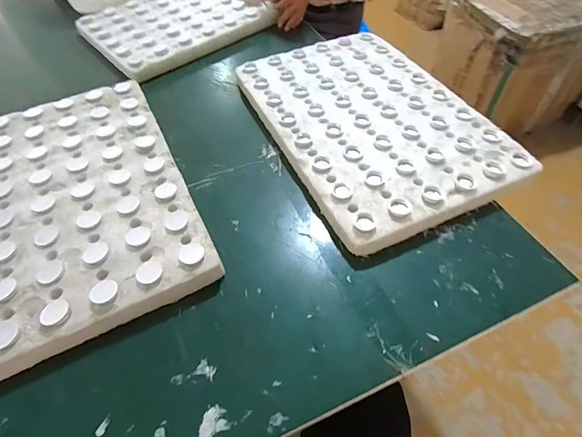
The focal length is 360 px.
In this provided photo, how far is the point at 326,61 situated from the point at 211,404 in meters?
0.740

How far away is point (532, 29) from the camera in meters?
1.414

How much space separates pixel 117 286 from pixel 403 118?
0.573 m

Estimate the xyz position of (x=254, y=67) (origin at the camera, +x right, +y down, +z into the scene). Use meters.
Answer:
(-0.085, -0.347, 0.818)

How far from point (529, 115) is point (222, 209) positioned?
5.682 feet

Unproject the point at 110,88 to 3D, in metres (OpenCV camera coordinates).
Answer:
(-0.401, -0.287, 0.787)

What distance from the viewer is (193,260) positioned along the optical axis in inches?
19.89

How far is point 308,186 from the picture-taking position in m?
0.620

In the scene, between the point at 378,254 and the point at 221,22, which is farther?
the point at 221,22

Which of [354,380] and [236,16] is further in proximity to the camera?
[236,16]

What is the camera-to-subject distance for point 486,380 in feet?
3.733

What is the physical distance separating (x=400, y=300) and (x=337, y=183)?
210 millimetres

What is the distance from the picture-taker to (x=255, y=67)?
0.819 m

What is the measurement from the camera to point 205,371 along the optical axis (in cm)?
44.9

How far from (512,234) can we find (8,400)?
0.730m

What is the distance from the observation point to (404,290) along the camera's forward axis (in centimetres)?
50.7

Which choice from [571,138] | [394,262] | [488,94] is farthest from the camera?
[571,138]

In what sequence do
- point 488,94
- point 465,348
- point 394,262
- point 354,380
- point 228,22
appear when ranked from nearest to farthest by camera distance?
point 354,380, point 394,262, point 228,22, point 465,348, point 488,94

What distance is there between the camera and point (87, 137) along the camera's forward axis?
693mm

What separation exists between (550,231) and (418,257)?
1224 mm

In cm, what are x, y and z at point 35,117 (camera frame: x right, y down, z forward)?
(-53.5, -21.1, 74.5)

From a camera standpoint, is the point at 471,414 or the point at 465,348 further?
the point at 465,348

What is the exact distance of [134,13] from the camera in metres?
1.069
